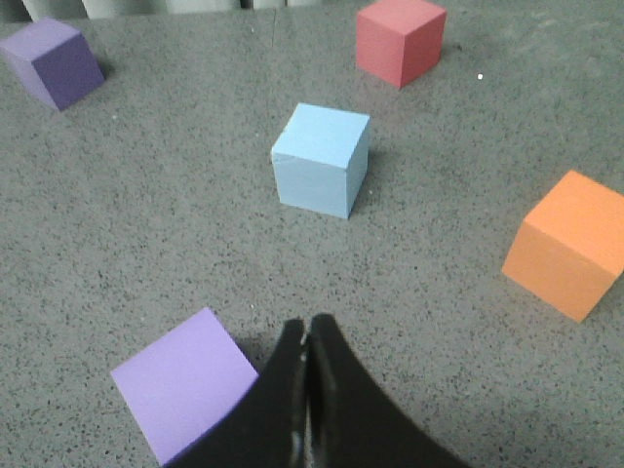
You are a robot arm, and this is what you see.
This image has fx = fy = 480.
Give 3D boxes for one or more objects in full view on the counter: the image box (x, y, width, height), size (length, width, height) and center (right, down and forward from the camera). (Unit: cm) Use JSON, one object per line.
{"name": "light blue cube", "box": [271, 103, 99, 115], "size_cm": [6.2, 6.0, 5.9], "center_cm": [1.1, -5.6, 38.5]}

